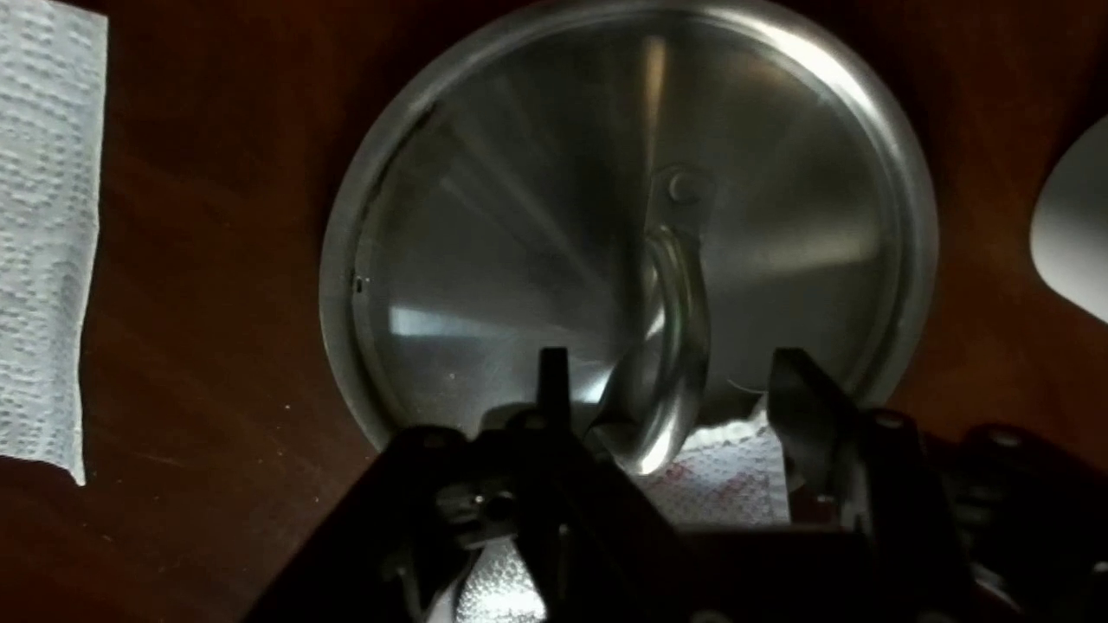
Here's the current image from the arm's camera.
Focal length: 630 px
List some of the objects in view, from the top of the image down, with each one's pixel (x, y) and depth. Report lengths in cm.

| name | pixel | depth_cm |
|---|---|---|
| white paper towel | [53, 55] | 16.0 |
| silver metal pot lid | [497, 212] | 18.9 |
| white paper towel | [732, 474] | 23.9 |

